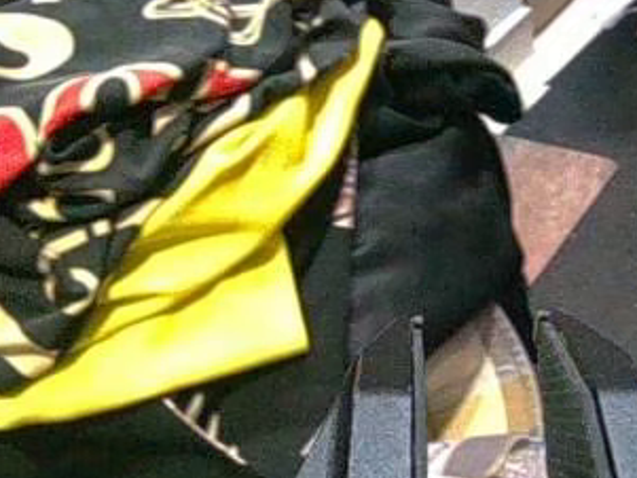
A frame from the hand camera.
- does the clothes at [75, 157] sit further than 0.4 meters away from the lens
- no
- Quick check: how far is the clothes at [75, 157] from pixel [94, 299]?
- Just about 0.049 meters.
- Pixel [411, 398] is it farther from camera than pixel [172, 26]?
- no
- How far is pixel [172, 26] away from pixel [17, 297]?
- It comes to 0.115 meters.
- need distance pixel [115, 436] to pixel [210, 472]
- Close to 0.037 meters.
- Can you tell how far pixel [238, 286] is from the camera?
- Roughly 0.322 meters.
- Is pixel [17, 297] more distant from the camera than 0.58 meters?
- no
- Pixel [238, 286] from pixel [411, 398], distance?
- Approximately 0.239 meters.
